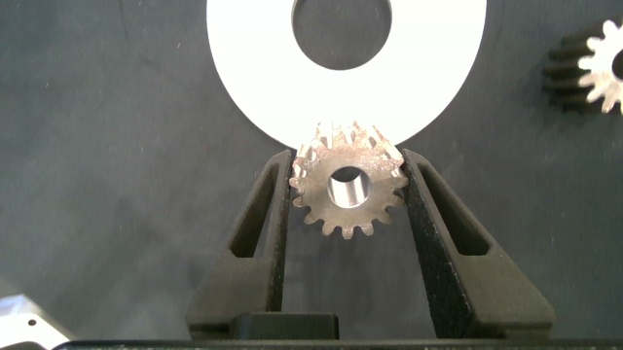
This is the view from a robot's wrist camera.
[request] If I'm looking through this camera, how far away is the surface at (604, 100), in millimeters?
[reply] 137 mm.
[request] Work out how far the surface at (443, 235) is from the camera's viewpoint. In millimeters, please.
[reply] 81 mm.
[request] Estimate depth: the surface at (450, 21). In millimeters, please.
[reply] 150 mm.
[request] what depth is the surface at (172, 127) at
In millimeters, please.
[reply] 185 mm.
